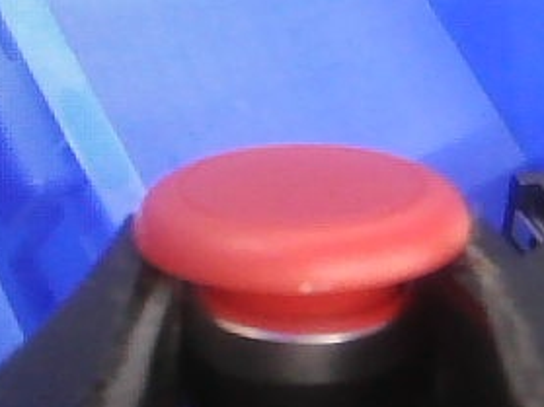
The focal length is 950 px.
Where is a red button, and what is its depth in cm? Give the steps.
Position in the image: (295, 236)
Edge pixels: (135, 238), (466, 238)
Apparent span = 466 − 135 = 331 px
Physical span ≈ 3.1 cm
Distance from the camera = focal length × physical span ÷ apparent span = 950 × 3.1 ÷ 331 = 8.9 cm
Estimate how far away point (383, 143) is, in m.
0.594
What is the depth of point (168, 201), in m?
0.094
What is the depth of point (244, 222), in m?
0.087
